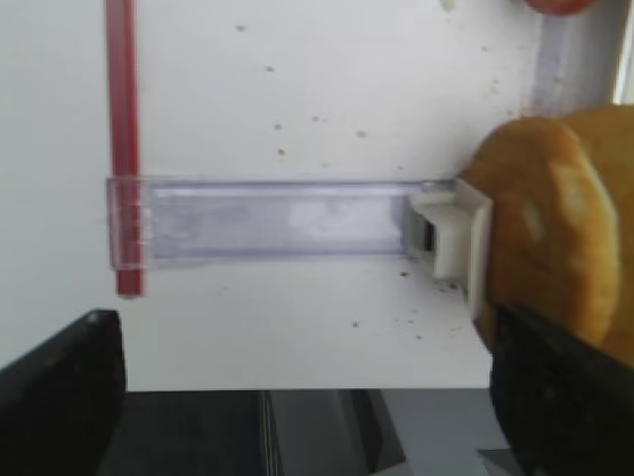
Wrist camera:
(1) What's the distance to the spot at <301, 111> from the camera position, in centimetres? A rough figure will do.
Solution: 22
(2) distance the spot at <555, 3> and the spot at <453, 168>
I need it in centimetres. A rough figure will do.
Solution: 7
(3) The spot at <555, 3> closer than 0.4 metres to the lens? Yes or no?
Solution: yes
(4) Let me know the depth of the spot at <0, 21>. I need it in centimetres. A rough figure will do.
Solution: 21
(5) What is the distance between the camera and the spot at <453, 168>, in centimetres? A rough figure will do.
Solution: 23
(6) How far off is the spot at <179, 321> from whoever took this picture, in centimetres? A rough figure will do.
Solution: 25
